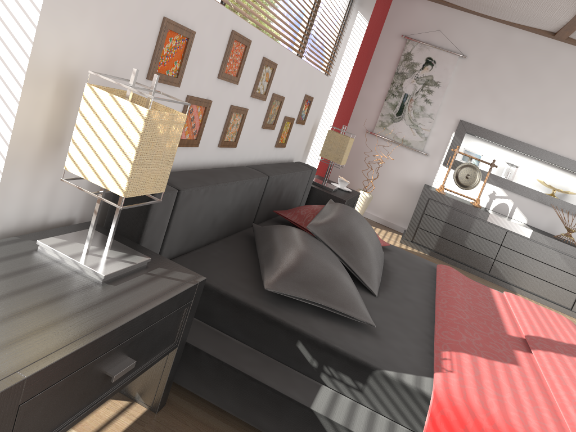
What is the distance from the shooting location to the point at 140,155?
1.13m

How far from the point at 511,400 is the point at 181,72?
154 centimetres

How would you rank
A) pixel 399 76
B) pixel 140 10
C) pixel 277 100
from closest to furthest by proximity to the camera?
pixel 140 10 < pixel 277 100 < pixel 399 76

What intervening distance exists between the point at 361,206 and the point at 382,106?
3.81ft

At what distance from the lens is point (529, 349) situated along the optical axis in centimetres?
216

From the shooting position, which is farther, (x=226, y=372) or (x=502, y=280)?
(x=502, y=280)

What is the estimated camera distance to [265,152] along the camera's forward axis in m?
2.93

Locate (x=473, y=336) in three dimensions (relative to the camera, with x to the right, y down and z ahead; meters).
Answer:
(0.76, 0.49, 2.03)

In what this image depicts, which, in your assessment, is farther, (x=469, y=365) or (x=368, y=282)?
(x=368, y=282)

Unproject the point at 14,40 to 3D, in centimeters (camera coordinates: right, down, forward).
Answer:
(-62, -40, 112)

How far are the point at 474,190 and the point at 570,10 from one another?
1.96 meters

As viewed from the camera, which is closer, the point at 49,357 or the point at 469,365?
the point at 49,357

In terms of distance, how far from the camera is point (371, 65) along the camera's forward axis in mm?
5443

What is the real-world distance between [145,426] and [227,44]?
4.59ft

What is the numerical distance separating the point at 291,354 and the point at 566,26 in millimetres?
4119

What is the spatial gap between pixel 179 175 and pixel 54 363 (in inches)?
40.2

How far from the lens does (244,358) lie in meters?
1.56

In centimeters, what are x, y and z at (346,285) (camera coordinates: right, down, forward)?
(21, 26, 184)

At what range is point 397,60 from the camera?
5360 millimetres

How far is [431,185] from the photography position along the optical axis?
5.43 m

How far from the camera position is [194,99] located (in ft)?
6.17

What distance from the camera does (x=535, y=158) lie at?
5328 mm

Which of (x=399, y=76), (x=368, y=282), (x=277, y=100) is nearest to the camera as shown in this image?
(x=368, y=282)
